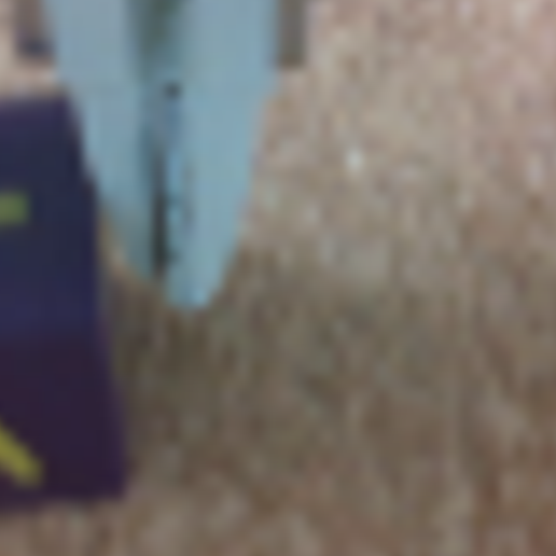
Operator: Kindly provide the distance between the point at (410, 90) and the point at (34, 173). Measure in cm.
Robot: Best guess: 7.5 cm.
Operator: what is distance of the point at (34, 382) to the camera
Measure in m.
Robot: I'd estimate 0.157 m.
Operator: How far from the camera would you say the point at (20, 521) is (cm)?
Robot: The camera is 17.5 cm from the point at (20, 521).
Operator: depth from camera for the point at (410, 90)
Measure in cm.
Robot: 21.8 cm or so.
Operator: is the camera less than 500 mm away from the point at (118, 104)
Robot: yes
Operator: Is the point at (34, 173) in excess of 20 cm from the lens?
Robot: no
